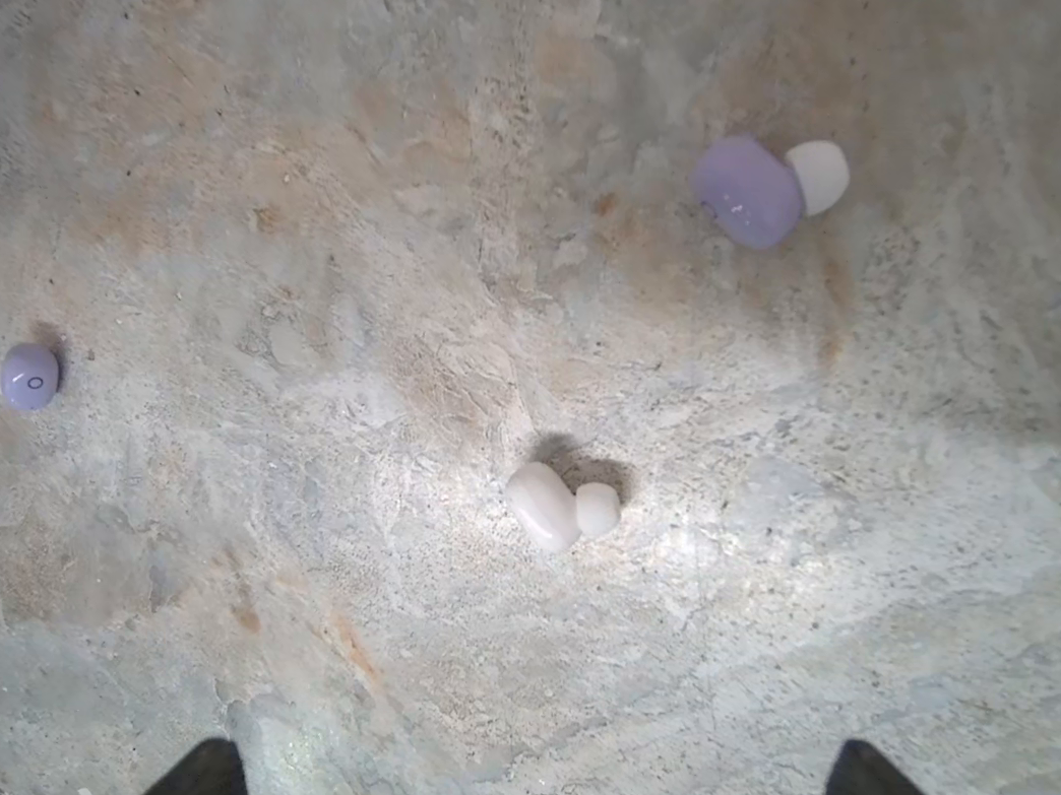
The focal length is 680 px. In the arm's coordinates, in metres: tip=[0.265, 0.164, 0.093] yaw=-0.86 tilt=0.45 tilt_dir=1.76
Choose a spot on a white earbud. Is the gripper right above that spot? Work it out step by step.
White earbud: at (557, 507)
Going straight down, the gripper lands at: (641, 529)
Error right in the picture ≈ -0.018 m
Error up in the picture ≈ 0.007 m
Picture right, in the arm's axes = (cos(yaw), sin(yaw)) = (cos(-0.86), sin(-0.86)) = (0.652, -0.758)
Picture up, in the arm's axes = (-sin(yaw), cos(yaw)) = (0.758, 0.652)
Move = error right × picture right + error up × picture up = -0.018 × (0.652, -0.758) + 0.007 × (0.758, 0.652) = (-0.006, 0.018) m
New position = tip + move = (0.265, 0.164) + (-0.006, 0.018) = (0.259, 0.182) m
Distance to move = √((-0.006)² + 0.018²) = 0.019 m
Lined up (within 0.02 m)? 0.019 < 0.02, so yes
